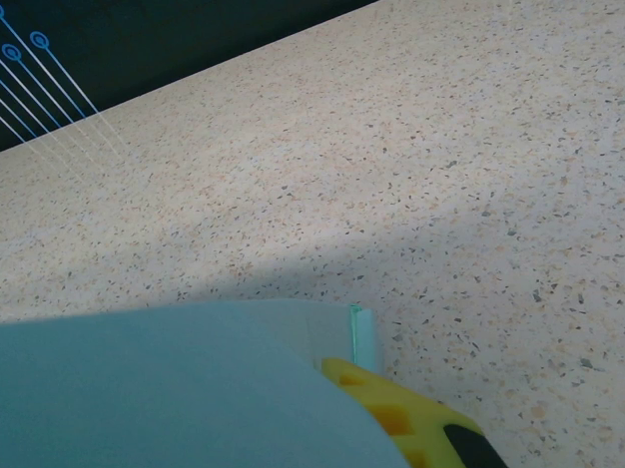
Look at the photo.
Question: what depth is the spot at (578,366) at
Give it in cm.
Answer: 14.5

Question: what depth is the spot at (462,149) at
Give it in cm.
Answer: 23.9

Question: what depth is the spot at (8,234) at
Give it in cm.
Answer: 35.0

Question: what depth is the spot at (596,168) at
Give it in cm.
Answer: 20.0

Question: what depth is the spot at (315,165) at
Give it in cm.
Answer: 27.5

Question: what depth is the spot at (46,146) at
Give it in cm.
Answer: 45.8

